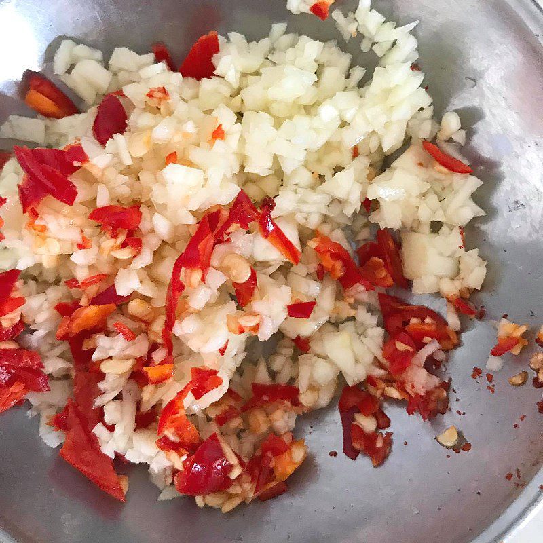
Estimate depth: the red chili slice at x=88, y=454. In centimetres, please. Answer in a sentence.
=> Seen from the camera, the red chili slice at x=88, y=454 lies at a depth of 15.3 centimetres.
